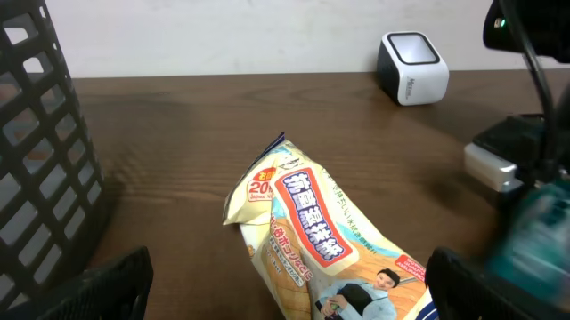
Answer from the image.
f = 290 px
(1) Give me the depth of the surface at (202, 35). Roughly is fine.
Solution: I'd say 21 in.
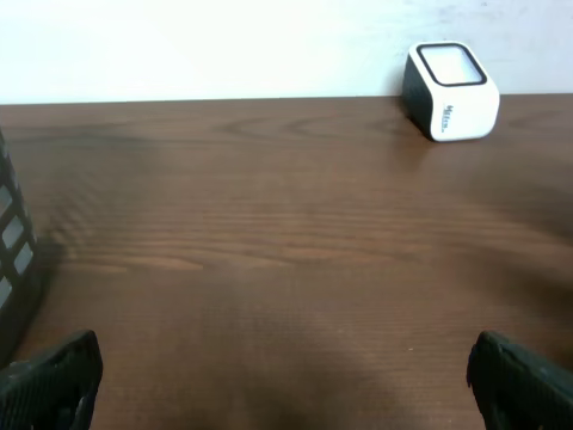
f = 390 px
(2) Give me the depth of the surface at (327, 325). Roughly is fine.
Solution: I'd say 11 in.
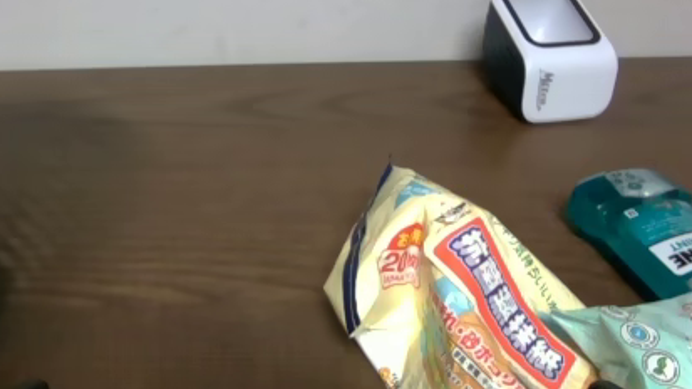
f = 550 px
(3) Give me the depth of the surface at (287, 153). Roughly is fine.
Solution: I'd say 17 in.
